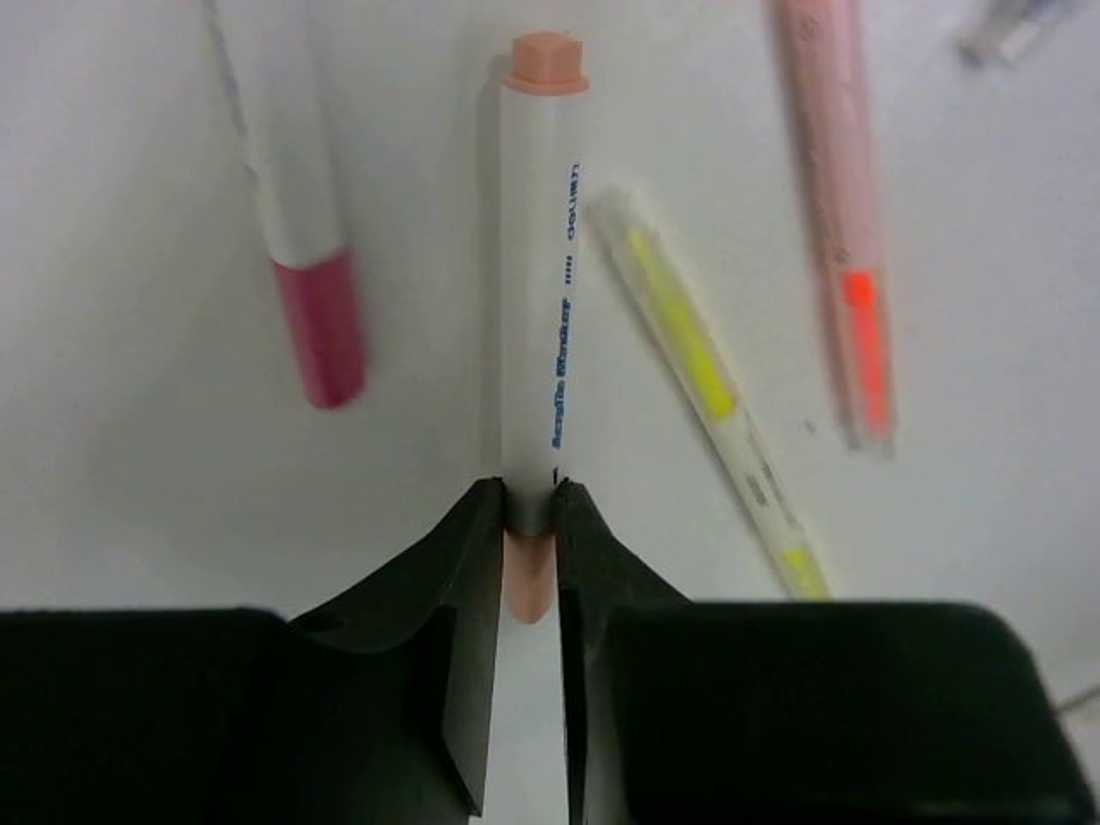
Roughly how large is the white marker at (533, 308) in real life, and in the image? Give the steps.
True size ≈ 9.5 cm
Opposite edges: (522, 535), (547, 34)
Size in pixels = √((547 − 522)² + (535 − 34)²) = 502 px
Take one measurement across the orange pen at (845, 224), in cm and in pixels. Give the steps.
True size ≈ 1.1 cm
Opposite edges: (819, 227), (879, 221)
Size in pixels = √((879 − 819)² + (227 − 221)²) = 60 px
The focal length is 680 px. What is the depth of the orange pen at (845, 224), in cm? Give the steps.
Distance = focal length × true size ÷ size in pixels = 680 × 1.1 ÷ 60 = 12.5 cm
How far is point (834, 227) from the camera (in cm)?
12.9
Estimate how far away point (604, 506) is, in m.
0.17
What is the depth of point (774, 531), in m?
0.18
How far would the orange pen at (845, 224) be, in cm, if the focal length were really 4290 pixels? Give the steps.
Distance = focal length × true size ÷ size in pixels = 4290 × 1.1 ÷ 60 = 78.7 cm
